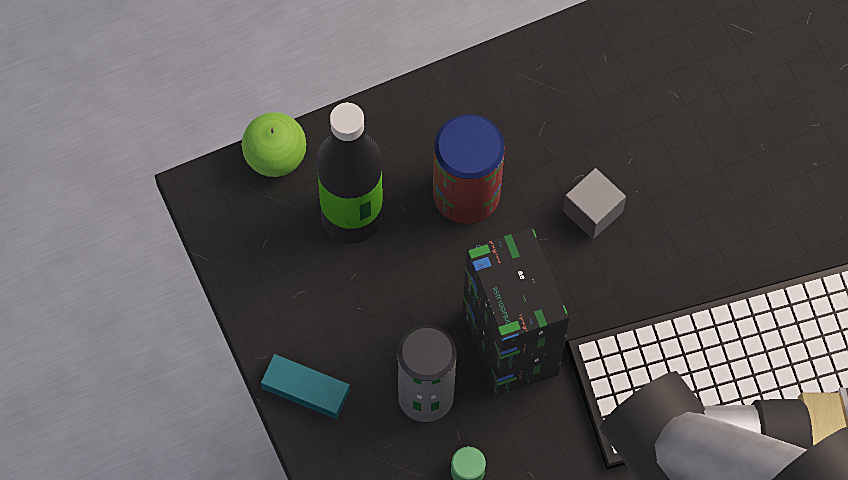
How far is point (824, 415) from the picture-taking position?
6.737ft

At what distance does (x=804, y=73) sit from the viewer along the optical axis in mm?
2455

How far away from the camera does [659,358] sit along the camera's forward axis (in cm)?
232.6

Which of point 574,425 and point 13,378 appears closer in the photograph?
point 574,425

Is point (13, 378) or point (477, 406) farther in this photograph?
point (13, 378)

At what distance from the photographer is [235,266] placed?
2.374 meters

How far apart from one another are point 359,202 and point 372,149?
0.066m

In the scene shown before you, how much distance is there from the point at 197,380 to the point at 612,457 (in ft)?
2.654

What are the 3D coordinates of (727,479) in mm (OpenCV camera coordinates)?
(236, 186, 1908)

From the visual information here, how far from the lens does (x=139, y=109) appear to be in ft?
10.153

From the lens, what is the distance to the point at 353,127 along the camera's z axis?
7.141 feet

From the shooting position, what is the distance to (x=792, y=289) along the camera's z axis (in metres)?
2.353

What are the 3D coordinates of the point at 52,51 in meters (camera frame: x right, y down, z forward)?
(-0.473, -0.240, 3.123)

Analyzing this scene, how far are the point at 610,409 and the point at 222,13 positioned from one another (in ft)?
3.431

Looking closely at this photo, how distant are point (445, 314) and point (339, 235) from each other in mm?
128

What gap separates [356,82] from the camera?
3.111m

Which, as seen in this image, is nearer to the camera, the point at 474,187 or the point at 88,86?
the point at 474,187
